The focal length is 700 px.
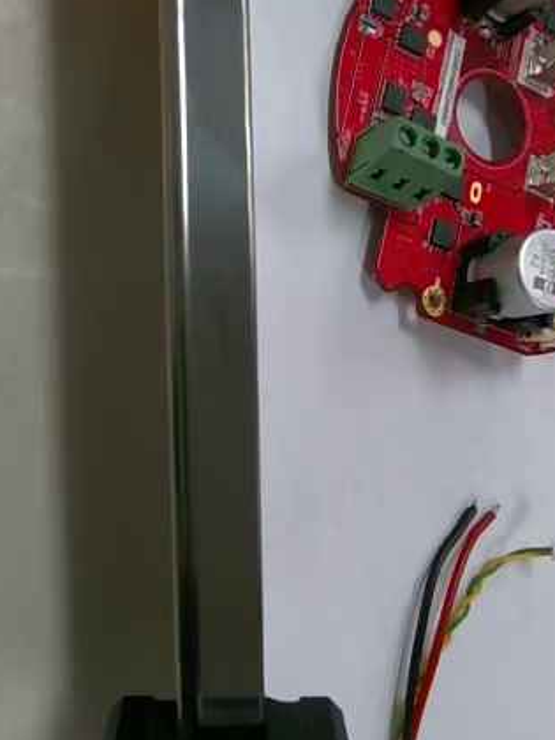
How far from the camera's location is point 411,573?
0.524 ft

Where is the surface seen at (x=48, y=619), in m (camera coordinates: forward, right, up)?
(0.110, -0.037, -0.041)

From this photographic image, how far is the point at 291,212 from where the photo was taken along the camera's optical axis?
14.1 centimetres

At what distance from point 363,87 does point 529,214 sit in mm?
48

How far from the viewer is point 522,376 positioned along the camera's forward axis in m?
0.173

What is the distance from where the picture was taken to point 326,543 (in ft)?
0.481

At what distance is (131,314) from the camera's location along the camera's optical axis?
0.118 metres

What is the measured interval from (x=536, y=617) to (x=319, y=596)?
0.067 meters

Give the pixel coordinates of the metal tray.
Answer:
[214,258]

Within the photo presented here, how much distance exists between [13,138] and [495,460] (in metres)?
0.128

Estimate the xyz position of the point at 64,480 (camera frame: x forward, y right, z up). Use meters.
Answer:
(0.112, -0.035, -0.018)

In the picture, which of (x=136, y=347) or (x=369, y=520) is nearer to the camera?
(x=136, y=347)

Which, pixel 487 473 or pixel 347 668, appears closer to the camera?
pixel 347 668

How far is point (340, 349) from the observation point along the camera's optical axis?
0.148 metres

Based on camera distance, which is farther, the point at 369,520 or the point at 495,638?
the point at 495,638

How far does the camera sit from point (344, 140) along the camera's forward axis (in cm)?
14.2

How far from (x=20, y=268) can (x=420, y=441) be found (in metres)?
0.096

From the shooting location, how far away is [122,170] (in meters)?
0.117
